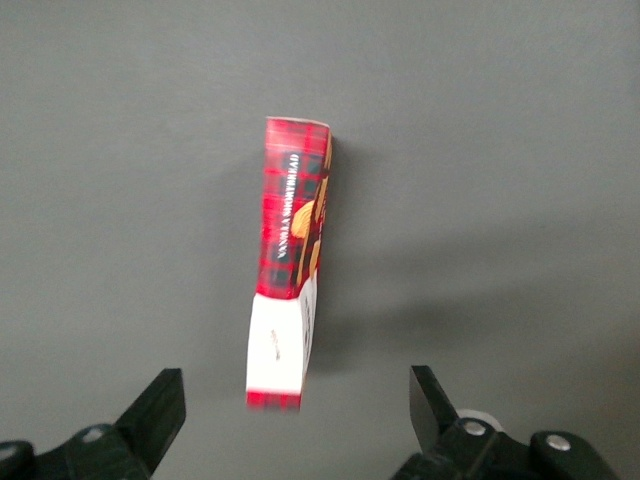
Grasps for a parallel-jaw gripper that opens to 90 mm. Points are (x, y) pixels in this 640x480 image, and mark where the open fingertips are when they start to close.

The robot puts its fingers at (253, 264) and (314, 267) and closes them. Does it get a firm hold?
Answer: Yes

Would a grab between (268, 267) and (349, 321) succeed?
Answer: No

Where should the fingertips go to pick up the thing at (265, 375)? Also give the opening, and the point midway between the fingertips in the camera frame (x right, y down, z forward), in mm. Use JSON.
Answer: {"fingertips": [[248, 261], [319, 269]], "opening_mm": 54, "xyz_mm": [-29, 15, 294]}

